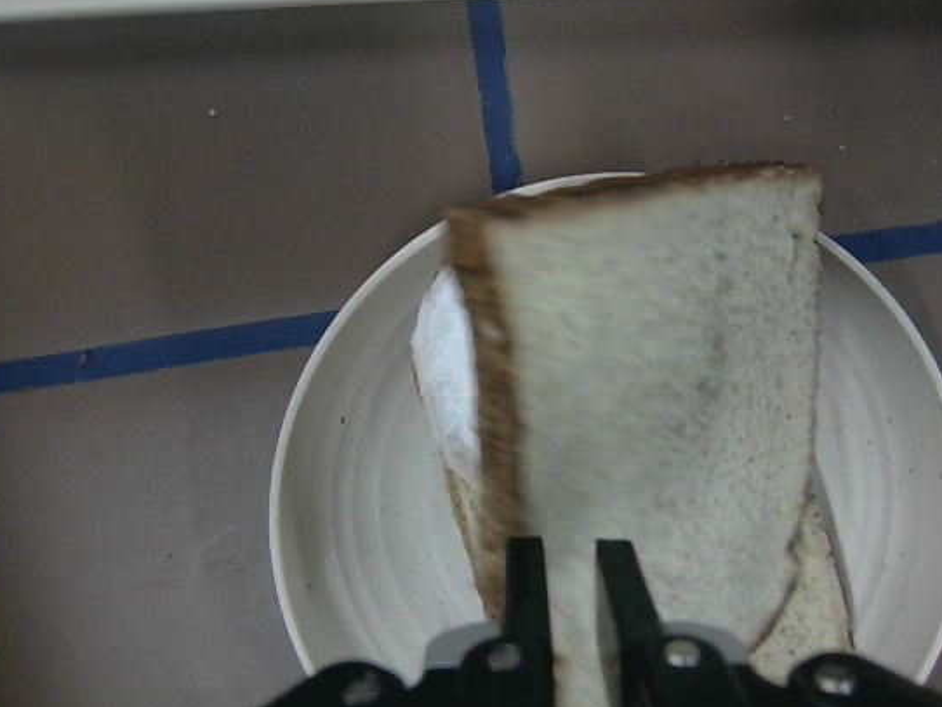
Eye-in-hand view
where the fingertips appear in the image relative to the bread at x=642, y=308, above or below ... Below.
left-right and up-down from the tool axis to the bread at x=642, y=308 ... 0.019 meters right and 0.052 meters up.
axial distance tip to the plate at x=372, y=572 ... 0.083 meters.
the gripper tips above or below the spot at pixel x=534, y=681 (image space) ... Above.
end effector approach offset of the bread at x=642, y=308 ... 0.033 meters.
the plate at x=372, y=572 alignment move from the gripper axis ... 0.054 meters left and 0.035 meters down.
